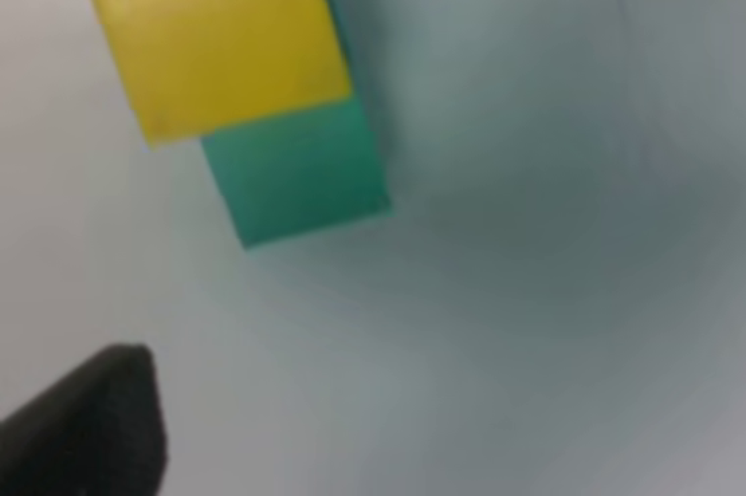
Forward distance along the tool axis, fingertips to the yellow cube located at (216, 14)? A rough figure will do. 8 cm
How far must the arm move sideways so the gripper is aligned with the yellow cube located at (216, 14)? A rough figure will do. 5 cm to the left
